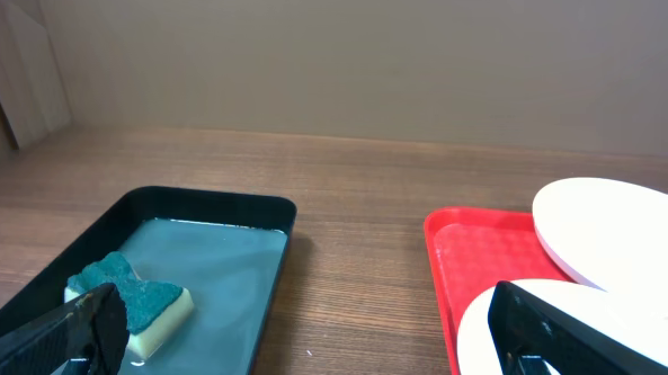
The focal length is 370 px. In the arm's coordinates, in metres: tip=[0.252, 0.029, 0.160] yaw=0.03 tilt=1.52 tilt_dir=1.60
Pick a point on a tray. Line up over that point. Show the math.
Tray: at (486, 251)
Spot straight below the gripper: below the picture
Gap right in the picture ≈ 0.182 m
Gap up in the picture ≈ 0.218 m
Picture right, in the arm's axes = (cos(yaw), sin(yaw)) = (cos(0.03), sin(0.03)) = (1.000, 0.030)
Picture up, in the arm's axes = (-sin(yaw), cos(yaw)) = (-0.030, 1.000)
Move = gap right × picture right + gap up × picture up = 0.182 × (1.000, 0.030) + 0.218 × (-0.030, 1.000) = (0.175, 0.223) m
Goal = tip + move = (0.252, 0.029) + (0.175, 0.223) = (0.427, 0.252) m
Distance to move = √(0.175² + 0.223²) = 0.283 m
Already lined up (within 0.02 m)? 0.283 ≥ 0.02, so no
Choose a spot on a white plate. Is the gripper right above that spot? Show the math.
White plate: at (618, 318)
Spot straight below the gripper: below the picture
Gap right in the picture ≈ 0.246 m
Gap up in the picture ≈ 0.128 m
Picture right, in the arm's axes = (cos(yaw), sin(yaw)) = (cos(0.03), sin(0.03)) = (1.000, 0.030)
Picture up, in the arm's axes = (-sin(yaw), cos(yaw)) = (-0.030, 1.000)
Move = gap right × picture right + gap up × picture up = 0.246 × (1.000, 0.030) + 0.128 × (-0.030, 1.000) = (0.242, 0.135) m
Goal = tip + move = (0.252, 0.029) + (0.242, 0.135) = (0.494, 0.164) m
Distance to move = √(0.242² + 0.135²) = 0.277 m
Lined up (within 0.02 m)? 0.277 ≥ 0.02, so no
